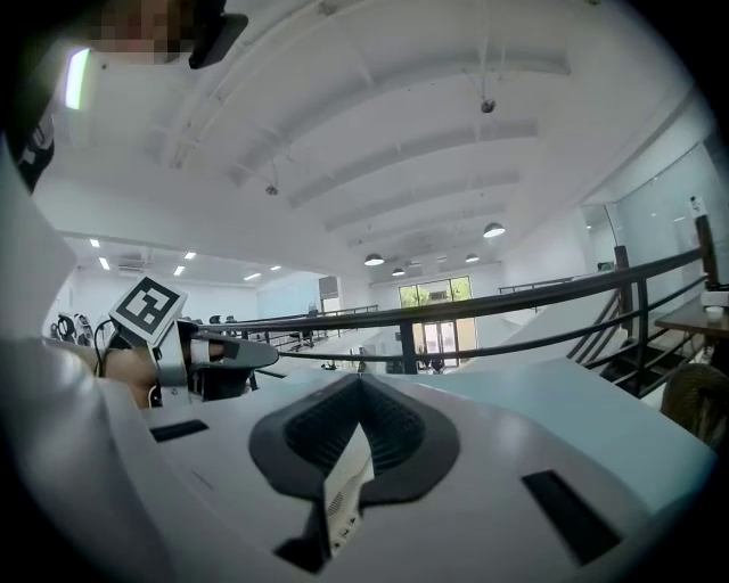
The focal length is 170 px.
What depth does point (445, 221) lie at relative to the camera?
4.952 metres

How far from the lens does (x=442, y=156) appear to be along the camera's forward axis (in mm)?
2890

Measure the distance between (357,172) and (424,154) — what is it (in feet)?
4.697

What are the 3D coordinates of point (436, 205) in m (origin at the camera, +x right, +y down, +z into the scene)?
(2.117, -2.400, 4.486)

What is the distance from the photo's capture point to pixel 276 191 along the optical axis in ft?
7.845

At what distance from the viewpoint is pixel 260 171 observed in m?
2.617

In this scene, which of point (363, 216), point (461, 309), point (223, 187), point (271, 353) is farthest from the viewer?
point (363, 216)

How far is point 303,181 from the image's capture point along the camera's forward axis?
339.9cm

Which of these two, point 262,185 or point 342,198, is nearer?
point 262,185

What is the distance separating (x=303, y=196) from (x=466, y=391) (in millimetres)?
4646

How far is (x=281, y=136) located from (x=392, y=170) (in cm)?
233.4

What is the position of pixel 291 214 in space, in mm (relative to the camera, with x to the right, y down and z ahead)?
(-1956, -1990, 4237)

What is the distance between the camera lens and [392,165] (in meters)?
3.204

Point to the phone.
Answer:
(344, 498)

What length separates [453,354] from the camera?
715mm

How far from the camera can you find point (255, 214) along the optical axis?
3.459m

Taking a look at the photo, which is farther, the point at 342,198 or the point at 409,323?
the point at 342,198

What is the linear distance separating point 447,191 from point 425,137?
1760mm
